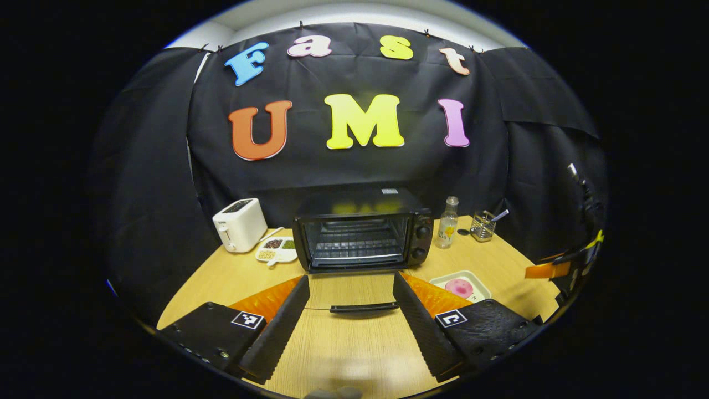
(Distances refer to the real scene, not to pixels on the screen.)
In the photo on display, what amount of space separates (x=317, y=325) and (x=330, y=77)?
99.0 centimetres

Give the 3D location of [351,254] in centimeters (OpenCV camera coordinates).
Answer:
(-0.5, 16.0, 47.1)

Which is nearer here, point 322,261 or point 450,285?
point 450,285

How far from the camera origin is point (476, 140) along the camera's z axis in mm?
712

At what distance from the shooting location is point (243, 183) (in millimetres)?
699

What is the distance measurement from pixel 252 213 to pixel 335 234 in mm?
333

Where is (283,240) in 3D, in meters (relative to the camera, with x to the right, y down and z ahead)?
(-0.254, 0.155, 0.601)

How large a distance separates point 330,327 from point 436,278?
0.282 meters

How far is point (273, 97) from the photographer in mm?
605

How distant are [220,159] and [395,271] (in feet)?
2.903

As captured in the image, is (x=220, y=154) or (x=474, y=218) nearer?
(x=474, y=218)

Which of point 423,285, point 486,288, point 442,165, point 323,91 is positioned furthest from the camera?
point 442,165

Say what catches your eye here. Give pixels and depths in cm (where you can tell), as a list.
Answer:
- clear bottle (447, 223)
- electric oven (362, 229): 57.7 cm
- black door handle (363, 307): 30.1 cm
- wooden bench (355, 344)
- white toaster (240, 224): 50.0 cm

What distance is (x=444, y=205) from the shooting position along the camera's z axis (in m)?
0.810

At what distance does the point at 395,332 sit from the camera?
252mm

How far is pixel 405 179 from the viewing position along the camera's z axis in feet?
2.493

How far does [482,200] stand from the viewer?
32.09 inches

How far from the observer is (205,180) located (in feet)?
2.126
